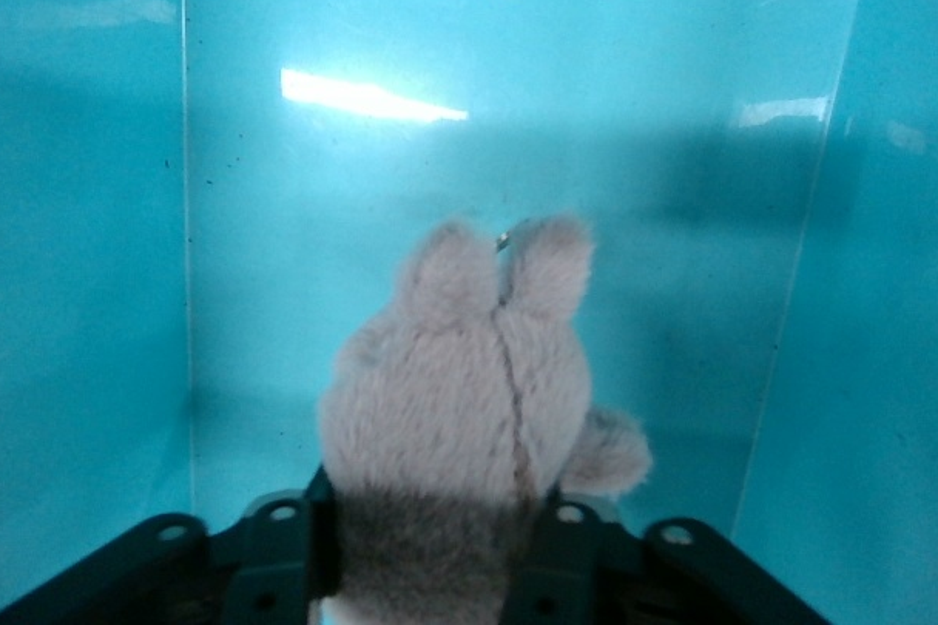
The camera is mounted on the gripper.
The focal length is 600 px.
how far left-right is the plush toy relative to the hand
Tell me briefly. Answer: Just about 6 millimetres to the right.
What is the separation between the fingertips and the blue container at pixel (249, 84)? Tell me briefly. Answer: The fingertips are 146 millimetres from the blue container.
